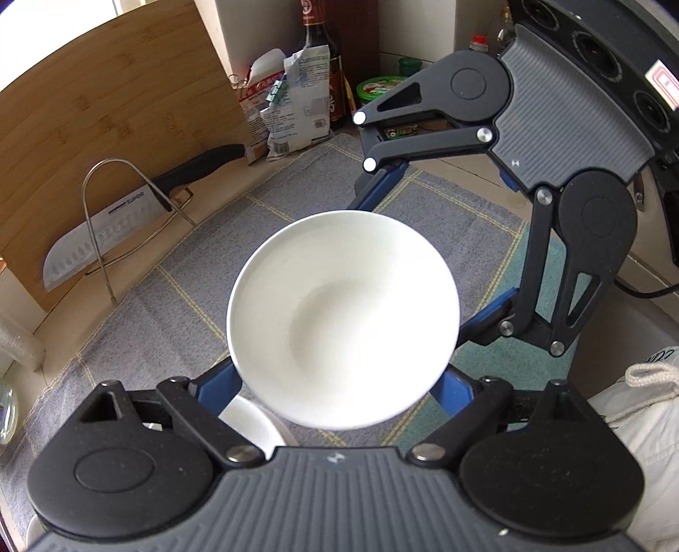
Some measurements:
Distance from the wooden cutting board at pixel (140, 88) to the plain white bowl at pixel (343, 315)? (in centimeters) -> 33.2cm
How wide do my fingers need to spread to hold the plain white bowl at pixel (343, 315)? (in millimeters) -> 103mm
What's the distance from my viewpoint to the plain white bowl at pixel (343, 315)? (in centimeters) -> 17.3cm
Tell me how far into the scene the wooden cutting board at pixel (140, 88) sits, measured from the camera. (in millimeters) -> 251mm
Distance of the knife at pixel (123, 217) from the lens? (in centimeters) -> 28.5cm
